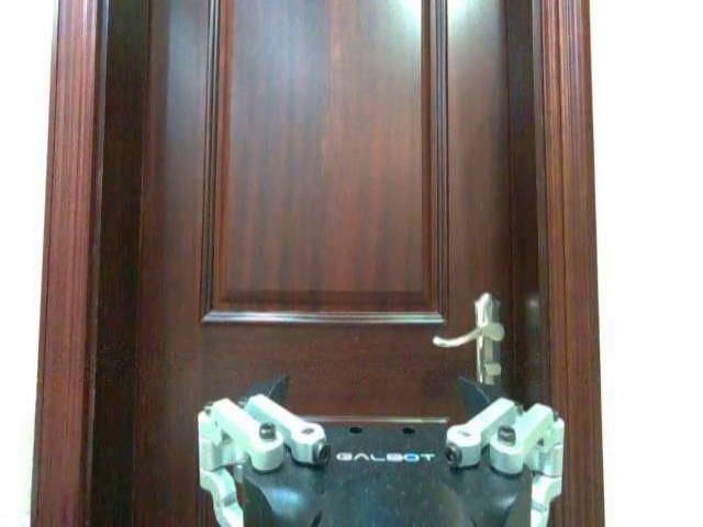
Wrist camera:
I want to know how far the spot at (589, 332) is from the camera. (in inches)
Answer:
20.6 in.
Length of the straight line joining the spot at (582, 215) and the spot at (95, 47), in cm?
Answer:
79.5 cm.
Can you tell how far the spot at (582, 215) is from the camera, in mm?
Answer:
535 mm.
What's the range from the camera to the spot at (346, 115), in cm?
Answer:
68.0 cm.
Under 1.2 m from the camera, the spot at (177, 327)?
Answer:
Yes.
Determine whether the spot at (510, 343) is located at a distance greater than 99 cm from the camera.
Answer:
No.
